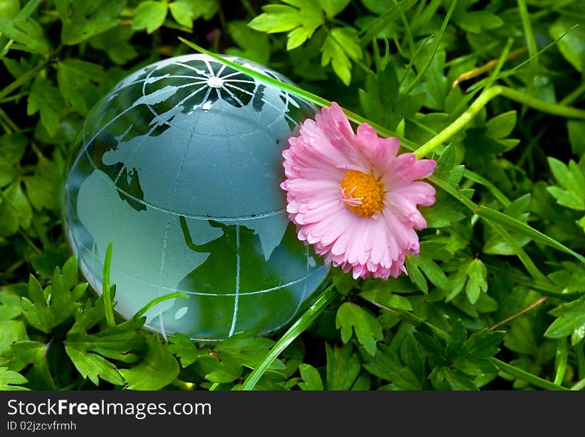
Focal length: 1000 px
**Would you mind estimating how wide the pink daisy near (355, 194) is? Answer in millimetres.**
The pink daisy near (355, 194): about 37 millimetres.

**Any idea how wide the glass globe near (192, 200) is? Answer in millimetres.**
I'd say 59 millimetres.

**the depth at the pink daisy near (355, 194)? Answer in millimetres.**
Around 206 millimetres.

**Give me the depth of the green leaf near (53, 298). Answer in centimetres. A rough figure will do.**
Approximately 22 centimetres.

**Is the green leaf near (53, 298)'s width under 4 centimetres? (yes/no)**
Yes

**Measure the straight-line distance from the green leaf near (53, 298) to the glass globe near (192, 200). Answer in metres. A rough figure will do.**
0.04 metres or so.

